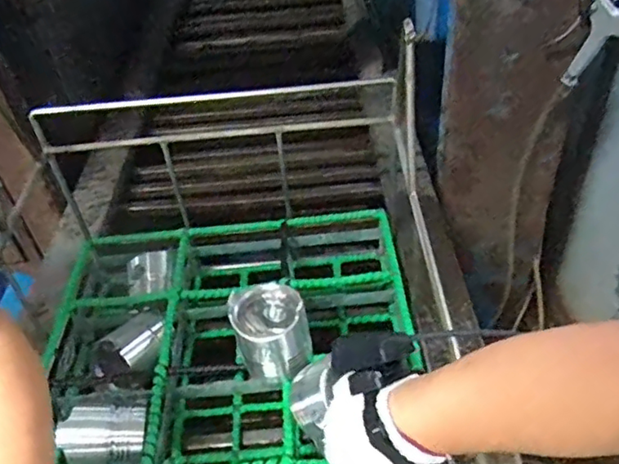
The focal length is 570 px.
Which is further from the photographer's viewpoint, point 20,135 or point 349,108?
point 349,108

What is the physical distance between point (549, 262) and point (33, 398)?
1.23 metres

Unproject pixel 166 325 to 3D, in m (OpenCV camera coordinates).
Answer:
(-0.191, 0.125, 0.765)

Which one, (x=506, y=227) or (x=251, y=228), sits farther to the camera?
(x=506, y=227)

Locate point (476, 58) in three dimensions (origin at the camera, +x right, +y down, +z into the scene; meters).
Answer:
(0.269, -0.280, 0.926)

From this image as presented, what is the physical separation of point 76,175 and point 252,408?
2.112 feet

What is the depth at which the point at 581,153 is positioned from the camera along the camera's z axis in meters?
1.25

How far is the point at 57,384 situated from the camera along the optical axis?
29.75 inches

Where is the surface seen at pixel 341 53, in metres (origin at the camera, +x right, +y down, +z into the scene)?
(0.102, -0.562, 1.810)

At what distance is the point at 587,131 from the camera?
121.6cm

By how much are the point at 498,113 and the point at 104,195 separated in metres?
0.72

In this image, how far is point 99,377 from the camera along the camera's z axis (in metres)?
0.77

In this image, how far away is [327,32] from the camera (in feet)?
5.81

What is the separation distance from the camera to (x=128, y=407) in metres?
0.71

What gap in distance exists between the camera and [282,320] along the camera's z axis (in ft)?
2.27

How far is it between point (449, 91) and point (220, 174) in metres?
0.47

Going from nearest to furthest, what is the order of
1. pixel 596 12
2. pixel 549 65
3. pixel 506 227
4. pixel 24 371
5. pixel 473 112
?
pixel 24 371 → pixel 596 12 → pixel 549 65 → pixel 473 112 → pixel 506 227

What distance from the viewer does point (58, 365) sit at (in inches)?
30.42

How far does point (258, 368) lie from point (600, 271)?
95.5 cm

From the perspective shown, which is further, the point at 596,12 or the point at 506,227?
the point at 506,227

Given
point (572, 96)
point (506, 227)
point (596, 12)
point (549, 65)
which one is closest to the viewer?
point (596, 12)

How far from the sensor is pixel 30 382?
0.49 meters

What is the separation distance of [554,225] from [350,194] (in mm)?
584
